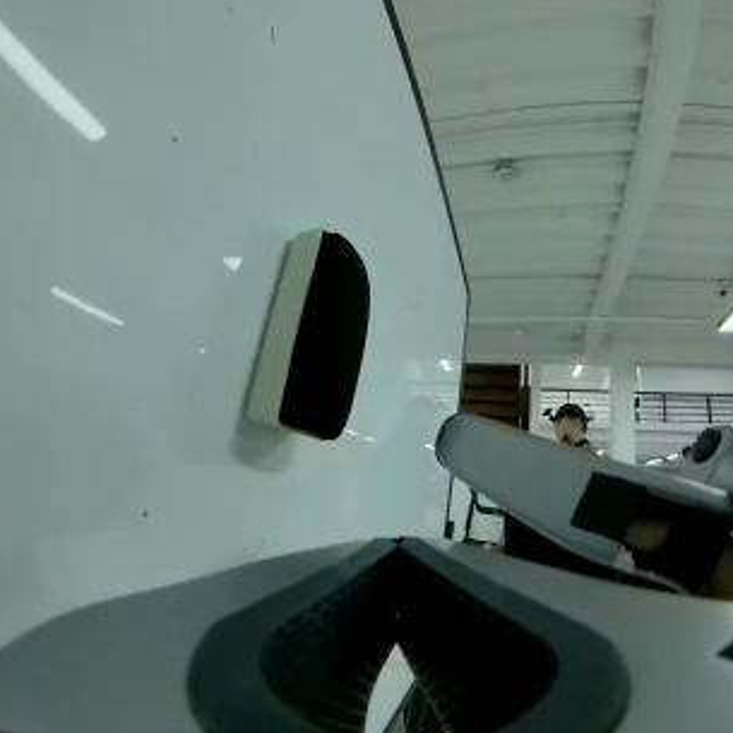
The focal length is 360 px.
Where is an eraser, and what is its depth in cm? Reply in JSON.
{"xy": [311, 335], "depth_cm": 17.8}
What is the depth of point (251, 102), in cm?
15.3
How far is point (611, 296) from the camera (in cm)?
265.8
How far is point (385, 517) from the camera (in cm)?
37.5
